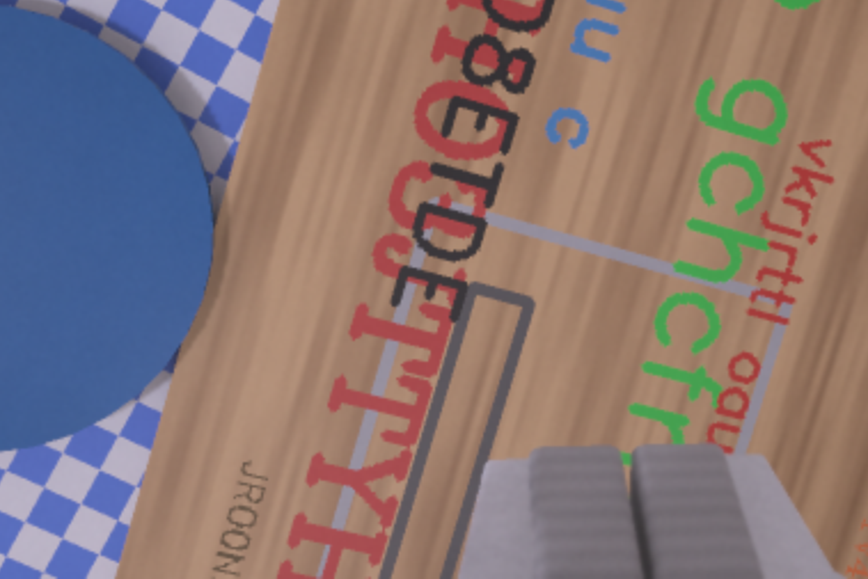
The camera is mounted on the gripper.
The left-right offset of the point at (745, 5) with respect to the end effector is 45 millimetres right.
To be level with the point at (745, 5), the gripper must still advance 166 millimetres.
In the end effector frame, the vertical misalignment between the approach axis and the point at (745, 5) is 6 millimetres up.
